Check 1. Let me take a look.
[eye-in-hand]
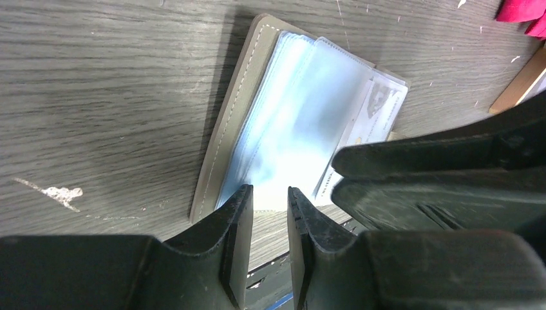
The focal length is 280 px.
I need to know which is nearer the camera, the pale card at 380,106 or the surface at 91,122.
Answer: The surface at 91,122.
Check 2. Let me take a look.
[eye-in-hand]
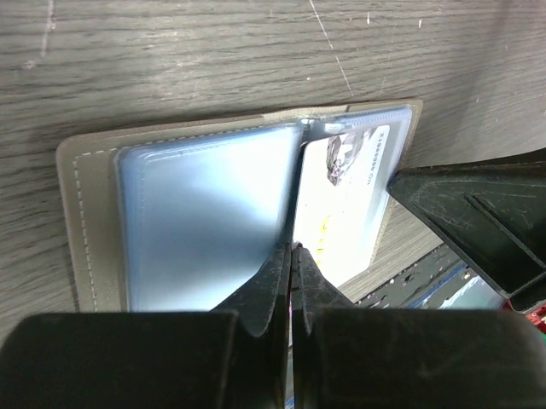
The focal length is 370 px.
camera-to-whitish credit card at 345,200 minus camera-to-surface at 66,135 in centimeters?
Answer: About 7.4cm.
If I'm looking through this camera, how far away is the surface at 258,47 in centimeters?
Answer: About 11.1cm.
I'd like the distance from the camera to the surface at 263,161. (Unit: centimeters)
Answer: About 12.6cm.
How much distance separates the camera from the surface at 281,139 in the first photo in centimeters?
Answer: About 14.3cm.
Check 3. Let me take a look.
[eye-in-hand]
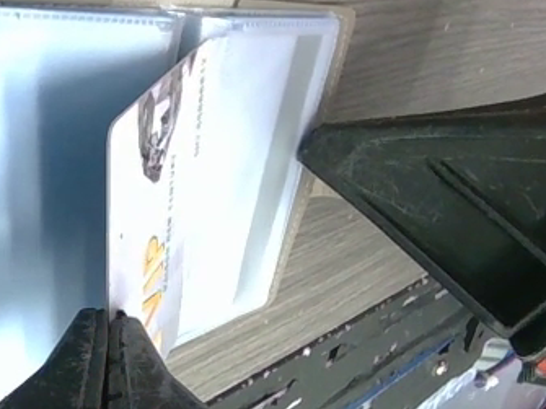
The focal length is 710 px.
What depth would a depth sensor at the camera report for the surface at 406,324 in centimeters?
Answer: About 38.9cm.
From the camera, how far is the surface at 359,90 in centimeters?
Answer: About 25.0cm.
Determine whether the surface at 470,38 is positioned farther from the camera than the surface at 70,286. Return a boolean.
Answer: True
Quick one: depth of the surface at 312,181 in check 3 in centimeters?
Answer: About 23.7cm.
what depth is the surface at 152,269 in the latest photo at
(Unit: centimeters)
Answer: About 16.5cm.
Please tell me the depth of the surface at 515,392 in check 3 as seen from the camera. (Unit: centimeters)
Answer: About 66.6cm.
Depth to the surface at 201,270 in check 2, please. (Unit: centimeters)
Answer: About 13.2cm.
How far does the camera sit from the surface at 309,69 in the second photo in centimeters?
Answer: About 12.7cm.
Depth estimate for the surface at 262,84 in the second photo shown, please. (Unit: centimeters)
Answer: About 11.8cm.
